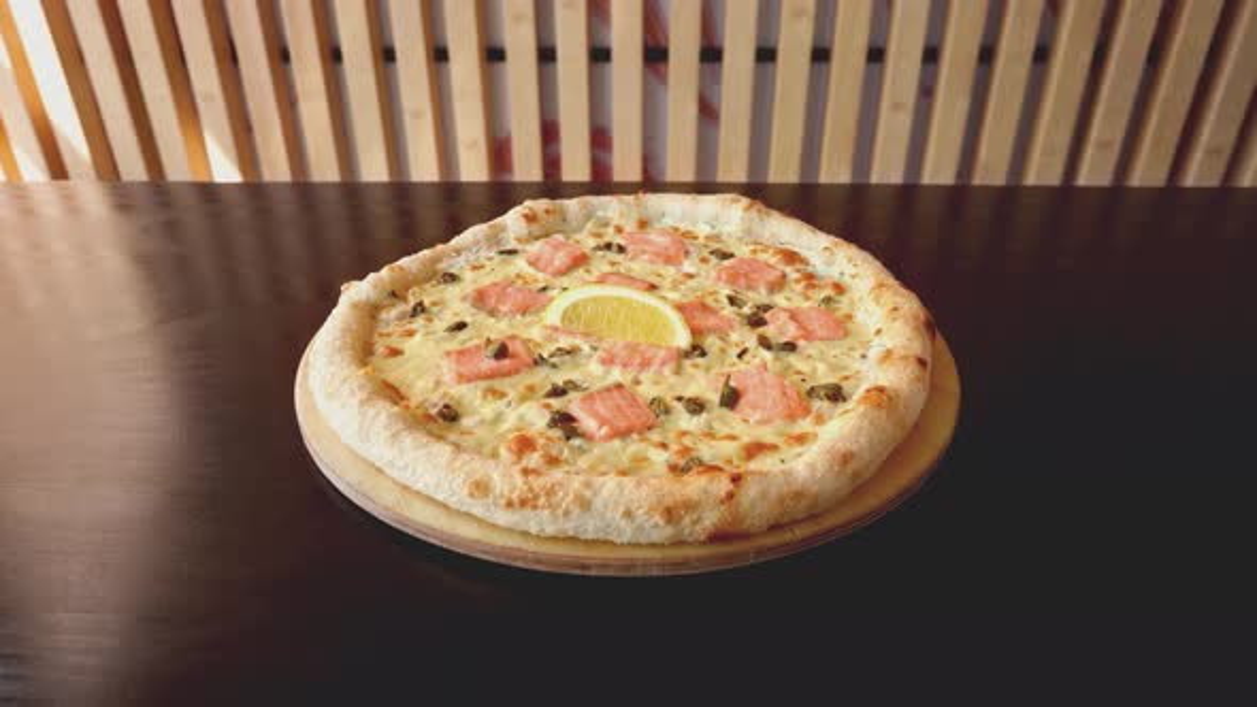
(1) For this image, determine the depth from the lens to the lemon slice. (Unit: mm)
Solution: 641 mm.
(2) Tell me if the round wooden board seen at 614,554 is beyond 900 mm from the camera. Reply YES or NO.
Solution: NO.
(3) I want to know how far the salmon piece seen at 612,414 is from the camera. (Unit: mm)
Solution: 556 mm.
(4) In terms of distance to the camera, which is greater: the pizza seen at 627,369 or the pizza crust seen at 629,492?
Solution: The pizza.
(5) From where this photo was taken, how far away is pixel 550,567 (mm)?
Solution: 486 mm.
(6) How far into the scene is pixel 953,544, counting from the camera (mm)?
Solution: 501 mm.
